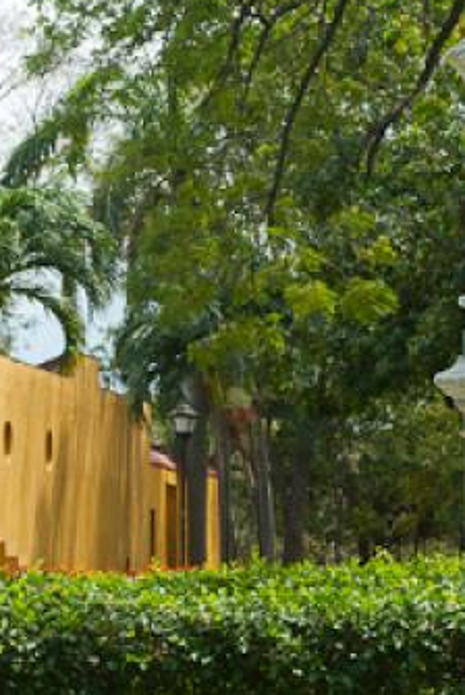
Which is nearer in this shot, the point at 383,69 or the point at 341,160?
the point at 383,69

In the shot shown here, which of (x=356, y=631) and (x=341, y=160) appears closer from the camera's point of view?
(x=356, y=631)

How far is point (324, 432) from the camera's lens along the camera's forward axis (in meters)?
45.7

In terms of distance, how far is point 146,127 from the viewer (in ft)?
52.4

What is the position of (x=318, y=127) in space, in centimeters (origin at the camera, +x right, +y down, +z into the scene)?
(66, -168, 1627)

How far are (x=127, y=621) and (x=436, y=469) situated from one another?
36.4 metres

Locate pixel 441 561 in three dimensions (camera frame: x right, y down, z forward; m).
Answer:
(1.50, 1.54, 15.14)

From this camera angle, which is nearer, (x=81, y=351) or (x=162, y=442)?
(x=81, y=351)

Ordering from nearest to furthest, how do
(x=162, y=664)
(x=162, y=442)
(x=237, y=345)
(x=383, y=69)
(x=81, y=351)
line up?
(x=162, y=664)
(x=237, y=345)
(x=383, y=69)
(x=81, y=351)
(x=162, y=442)

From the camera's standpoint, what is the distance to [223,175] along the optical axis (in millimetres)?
16456

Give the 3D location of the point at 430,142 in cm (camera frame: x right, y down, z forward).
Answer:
(245, -254, 2637)

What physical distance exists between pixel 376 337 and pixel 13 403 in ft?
17.5

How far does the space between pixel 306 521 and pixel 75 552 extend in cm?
2092

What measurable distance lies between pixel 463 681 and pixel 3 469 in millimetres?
21580

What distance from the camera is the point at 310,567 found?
1305cm

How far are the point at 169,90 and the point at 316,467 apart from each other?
116 ft

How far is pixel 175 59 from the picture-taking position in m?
15.0

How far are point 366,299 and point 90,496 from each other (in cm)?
2067

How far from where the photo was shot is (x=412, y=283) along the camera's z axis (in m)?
28.1

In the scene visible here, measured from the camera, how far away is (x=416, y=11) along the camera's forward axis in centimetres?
1696

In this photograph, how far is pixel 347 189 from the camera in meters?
21.2

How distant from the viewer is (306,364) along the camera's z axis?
1217 inches

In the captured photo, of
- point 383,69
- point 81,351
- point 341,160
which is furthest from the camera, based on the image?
point 81,351
